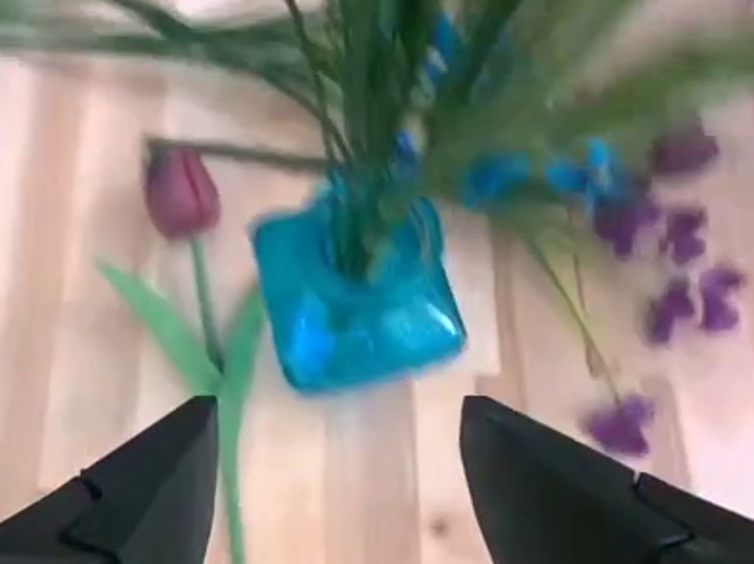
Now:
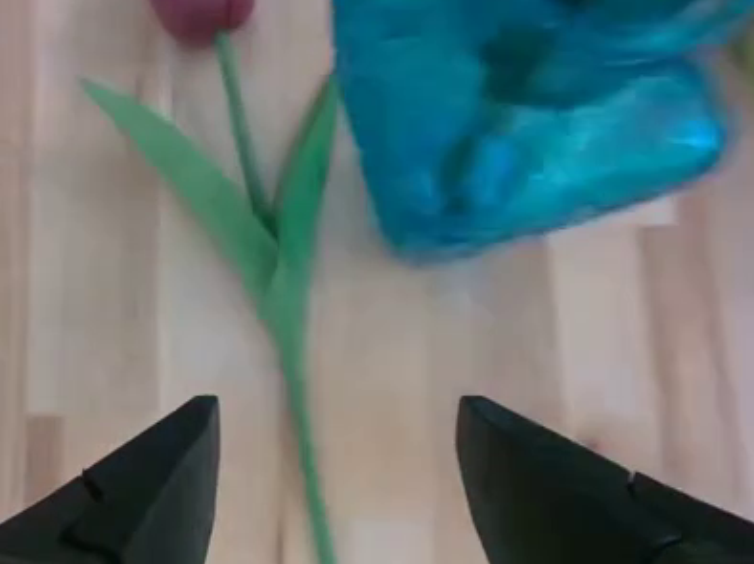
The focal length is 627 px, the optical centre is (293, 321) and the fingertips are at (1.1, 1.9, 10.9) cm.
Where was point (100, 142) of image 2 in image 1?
[106, 301]
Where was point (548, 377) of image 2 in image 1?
[409, 481]
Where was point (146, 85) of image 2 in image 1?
[141, 265]
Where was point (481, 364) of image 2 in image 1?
[362, 470]
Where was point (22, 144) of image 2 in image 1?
[53, 299]
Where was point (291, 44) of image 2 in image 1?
[242, 244]
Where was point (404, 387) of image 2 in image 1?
[306, 484]
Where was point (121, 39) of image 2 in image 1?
[127, 233]
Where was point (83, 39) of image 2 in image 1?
[102, 231]
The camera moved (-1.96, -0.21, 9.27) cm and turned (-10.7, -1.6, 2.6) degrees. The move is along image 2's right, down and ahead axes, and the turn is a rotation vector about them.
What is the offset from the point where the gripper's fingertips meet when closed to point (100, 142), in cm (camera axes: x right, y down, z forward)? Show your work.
Same point in image 1: (106, 301)
Lens distortion: small
With the camera's turn undone = (106, 301) rotated by (10.7, 1.6, -2.6) degrees = (118, 191)
Parallax in y = 191 − 142 = 49 px
Pixels from centre = 191 − 321 = -130 px
Depth = (focal length × move down − pixels from centre × move ahead) / parallax = (627 × (-0.21) − (-130) × 9.27) / 49 = (-131.67 − (-1205.1)) / 49 = 1073.43 / 49 = 21.9 cm
Right of the camera = (x − centre x) × depth / focal length = (100 − 293) × 21.9 / 627 = -6.7 cm
Down from the camera = (y − centre y) × depth / focal length = (142 − 321) × 21.9 / 627 = -6.3 cm
From the fingertips = (right, down, depth) − fingertips = (-6.7, -6.3, 21.9) − (1.1, 1.9, 10.9) = (-7.8, -8.2, 11.0) cm
Would the fingertips close on that exact spot? no
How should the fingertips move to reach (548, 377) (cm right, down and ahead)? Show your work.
Same point in image 1: (409, 481)
Lens distortion: small
With the camera's turn undone = (409, 481) rotated by (10.7, 1.6, -2.6) degrees = (428, 356)
Parallax in x = 428 − 548 = -120 px
Pixels from centre = 428 − 293 = 135 px
Depth = (focal length × move right − pixels from centre × move ahead) / parallax = (627 × (-1.96) − 135 × 9.27) / (-120) = (-1228.92 − 1251.45) / (-120) = -2480.37 / (-120) = 20.7 cm
Right of the camera = (x − centre x) × depth / focal length = (548 − 293) × 20.7 / 627 = 8.4 cm
Down from the camera = (y − centre y) × depth / focal length = (377 − 321) × 20.7 / 627 = 1.8 cm
From the fingertips = (right, down, depth) − fingertips = (8.4, 1.8, 20.7) − (1.1, 1.9, 10.9) = (7.3, -0.1, 9.8) cm
Would the fingertips close on that exact spot? no
